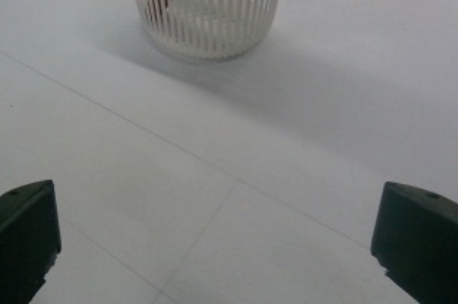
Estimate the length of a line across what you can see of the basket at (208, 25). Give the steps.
Actual size ≈ 10.7 cm
Edge pixels: (147, 29), (268, 29)
Size in pixels = 268 - 147 = 121 px
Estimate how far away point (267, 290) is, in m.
0.19
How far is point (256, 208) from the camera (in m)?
0.21
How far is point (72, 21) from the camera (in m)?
0.33
